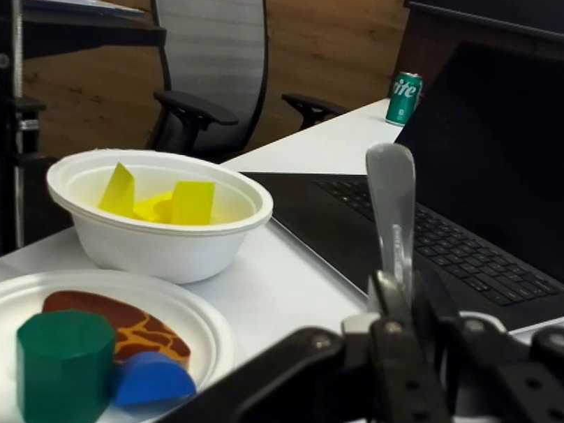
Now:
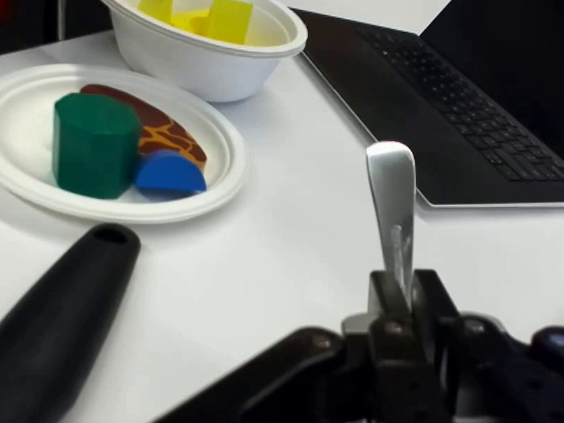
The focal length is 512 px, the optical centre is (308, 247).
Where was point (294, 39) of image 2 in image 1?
[260, 208]
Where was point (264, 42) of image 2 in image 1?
[231, 217]
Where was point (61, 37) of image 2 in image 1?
[20, 244]
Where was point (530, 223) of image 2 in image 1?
hidden
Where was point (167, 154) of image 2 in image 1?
[148, 360]
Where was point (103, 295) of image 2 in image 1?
out of view
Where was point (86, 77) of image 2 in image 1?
[50, 285]
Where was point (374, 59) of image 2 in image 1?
[337, 207]
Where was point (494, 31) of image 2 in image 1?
[441, 163]
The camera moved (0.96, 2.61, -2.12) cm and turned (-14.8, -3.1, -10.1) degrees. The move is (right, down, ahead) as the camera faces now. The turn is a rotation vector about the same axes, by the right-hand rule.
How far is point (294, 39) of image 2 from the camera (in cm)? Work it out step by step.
In image 1: (260, 208)
Lens distortion: small
Corrected for the turn = (260, 208) rotated by (14.8, 3.1, 10.1) degrees = (306, 64)
Disparity in y = 64 − 39 = 25 px
Pixels from centre = 64 − 247 = -183 px
Depth = (focal length × move down − pixels from centre × move ahead) / disparity = (512 × 2.61 − (-183) × (-2.12)) / 25 = (1336.32 − 387.96) / 25 = 948.36 / 25 = 37.9 cm
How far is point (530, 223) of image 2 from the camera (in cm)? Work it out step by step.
In image 1: hidden, so can't triangulate
Depth by eye ≈ 42.1 cm
